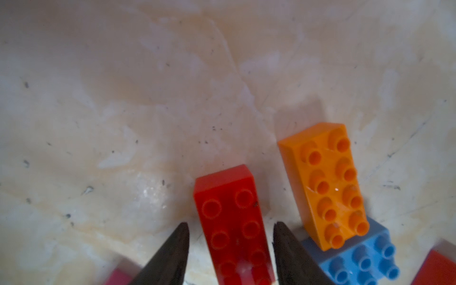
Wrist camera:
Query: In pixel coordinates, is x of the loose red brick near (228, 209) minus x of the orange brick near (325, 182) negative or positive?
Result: negative
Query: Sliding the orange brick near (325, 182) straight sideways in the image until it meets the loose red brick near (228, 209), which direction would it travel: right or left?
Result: left
